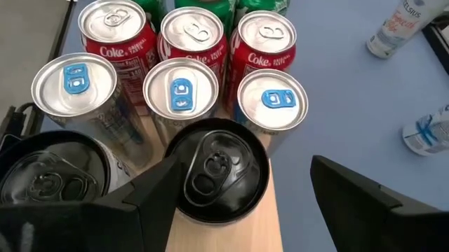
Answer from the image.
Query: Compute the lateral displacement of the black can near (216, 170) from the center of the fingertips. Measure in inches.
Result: 0.6 in left.
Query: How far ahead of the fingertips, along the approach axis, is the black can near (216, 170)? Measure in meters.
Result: 0.010 m ahead.
